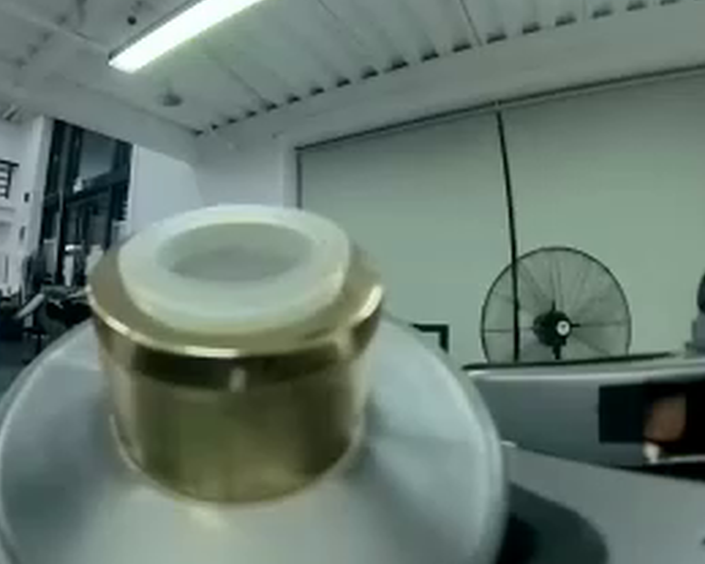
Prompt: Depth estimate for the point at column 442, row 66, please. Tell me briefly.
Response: Roughly 285 cm.

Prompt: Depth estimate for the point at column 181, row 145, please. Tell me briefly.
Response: Roughly 372 cm.

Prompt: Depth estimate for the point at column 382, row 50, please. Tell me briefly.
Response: Roughly 271 cm.

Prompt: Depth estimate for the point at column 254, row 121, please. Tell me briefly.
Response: Roughly 356 cm.

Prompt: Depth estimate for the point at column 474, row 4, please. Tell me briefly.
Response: Roughly 225 cm.

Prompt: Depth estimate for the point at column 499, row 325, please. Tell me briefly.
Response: Roughly 229 cm.

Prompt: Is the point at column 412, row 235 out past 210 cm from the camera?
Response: Yes.

